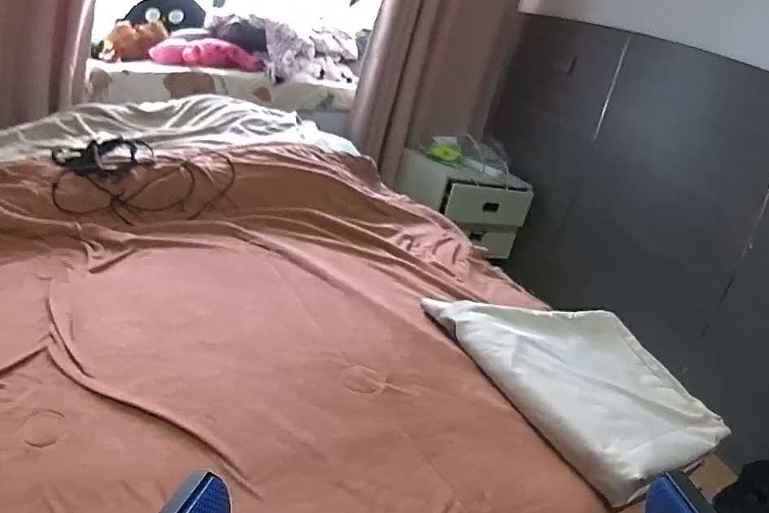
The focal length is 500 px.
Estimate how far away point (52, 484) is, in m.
0.353
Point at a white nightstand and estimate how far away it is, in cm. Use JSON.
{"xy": [491, 204], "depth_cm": 187.7}
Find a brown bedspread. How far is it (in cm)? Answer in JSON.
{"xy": [2, 378], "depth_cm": 43.0}
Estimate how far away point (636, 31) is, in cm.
150.4
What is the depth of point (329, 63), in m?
1.900
